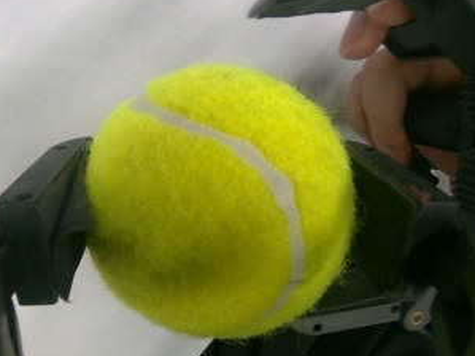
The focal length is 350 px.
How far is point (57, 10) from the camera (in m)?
0.16
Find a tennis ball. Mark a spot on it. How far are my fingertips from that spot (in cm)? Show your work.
Where the fingertips would meet: at (209, 168), depth ≈ 10.8 cm
Tennis ball: at (220, 178), depth ≈ 7.4 cm
Forward = object depth − fingertip depth = 7.4 − 10.8 = -3.4 cm
Right of the fingertips ≈ 0.1 cm
Down from the fingertips ≈ 0.4 cm
Distance = √(forward² + right² + down²) = √((-3.4)² + 0.1² + 0.4²) = 3.4 cm
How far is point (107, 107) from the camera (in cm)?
17.7
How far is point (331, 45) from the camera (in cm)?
21.7
